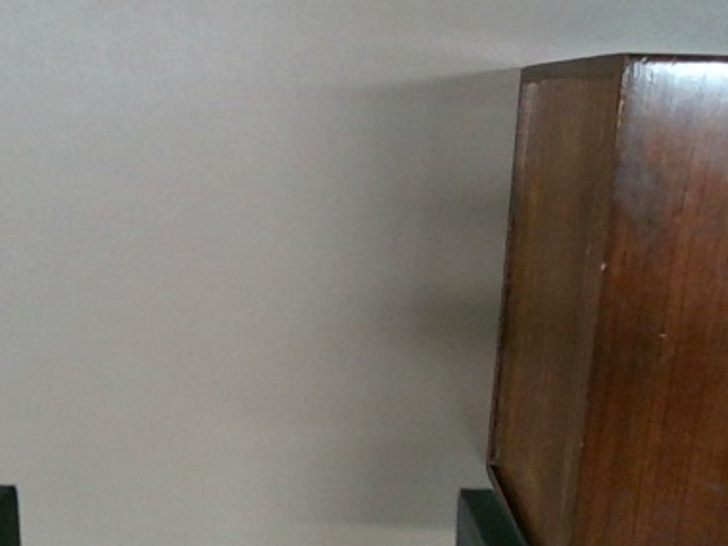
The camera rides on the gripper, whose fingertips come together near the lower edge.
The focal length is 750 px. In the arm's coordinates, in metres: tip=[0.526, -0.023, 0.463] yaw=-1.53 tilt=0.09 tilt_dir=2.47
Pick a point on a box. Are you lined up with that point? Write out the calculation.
Box: at (702, 352)
Spot straight below the gripper: (306, 232)
Offset right in the picture ~ 0.226 m
Offset up in the picture ~ -0.041 m
Picture right, in the arm's axes = (cos(yaw), sin(yaw)) = (cos(-1.53), sin(-1.53)) = (0.041, -0.999)
Picture up, in the arm's axes = (-sin(yaw), cos(yaw)) = (0.999, 0.041)
Move = offset right * picture right + offset up * picture up = 0.226 * (0.041, -0.999) + (-0.041) * (0.999, 0.041) = (-0.032, -0.227) m
Goal = tip + move = (0.526, -0.023) + (-0.032, -0.227) = (0.494, -0.250) m
Distance to move = sqrt((-0.032)**2 + (-0.227)**2) = 0.229 m
Lined up (within 0.02 m)? 0.229 >= 0.02, so no
